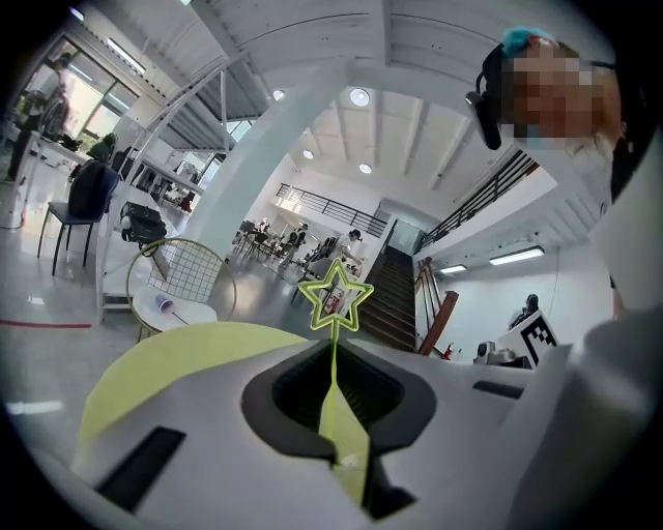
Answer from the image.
Estimate how far from the lens the spot at pixel (343, 231) is.
Answer: approx. 6.4 m
Estimate how far from the lens the spot at pixel (455, 201) is.
Answer: approx. 5.5 m
Estimate how far from the lens the spot at pixel (371, 159) is.
Answer: approx. 6.1 m
